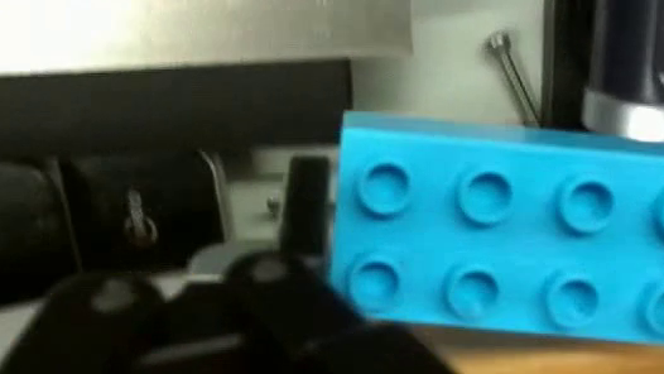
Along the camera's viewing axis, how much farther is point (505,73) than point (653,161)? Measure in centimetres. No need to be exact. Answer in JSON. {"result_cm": 17}
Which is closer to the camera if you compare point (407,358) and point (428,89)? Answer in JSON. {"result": "point (407,358)"}
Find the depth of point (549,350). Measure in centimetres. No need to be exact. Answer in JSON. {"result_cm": 17}
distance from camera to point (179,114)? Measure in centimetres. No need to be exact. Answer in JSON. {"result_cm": 29}
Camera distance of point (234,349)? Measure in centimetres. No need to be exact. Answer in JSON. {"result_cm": 11}
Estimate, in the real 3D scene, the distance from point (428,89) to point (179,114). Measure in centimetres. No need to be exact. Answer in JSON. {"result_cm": 9}
